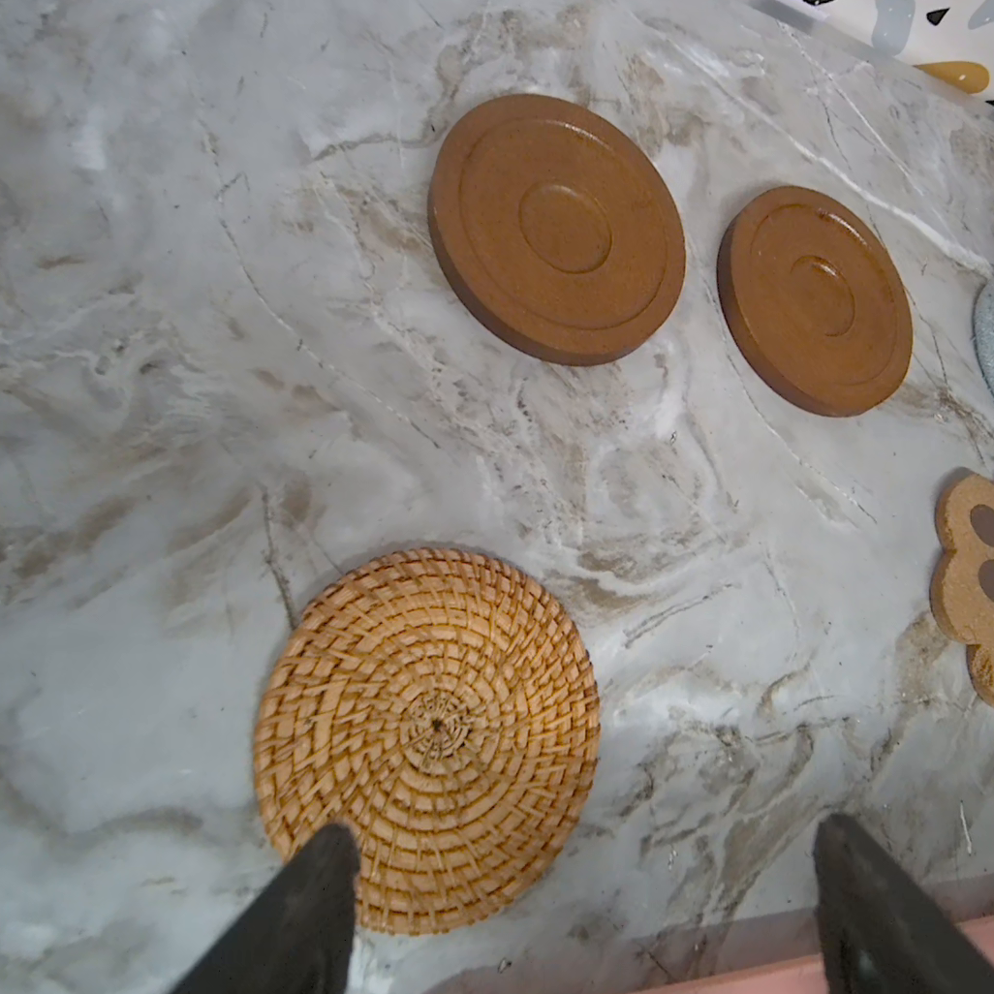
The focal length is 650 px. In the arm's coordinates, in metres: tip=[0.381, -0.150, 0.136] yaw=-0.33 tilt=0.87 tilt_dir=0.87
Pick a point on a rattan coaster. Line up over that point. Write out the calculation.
Rattan coaster: at (428, 734)
Where the gripper would land: (428, 782)
Offset right in the picture: about -0.001 m
Offset up in the picture: about 0.012 m
Picture right, in the arm's axes = (cos(yaw), sin(yaw)) = (cos(-0.33), sin(-0.33)) = (0.946, -0.324)
Picture up, in the arm's axes = (-sin(yaw), cos(yaw)) = (0.324, 0.946)
Move = offset right * picture right + offset up * picture up = -0.001 * (0.946, -0.324) + 0.012 * (0.324, 0.946) = (0.003, 0.012) m
Goal = tip + move = (0.381, -0.150) + (0.003, 0.012) = (0.384, -0.138) m
Distance to move = sqrt(0.003^2 + 0.012^2) = 0.012 m
Already lined up (within 0.02 m)? 0.012 < 0.02, so yes
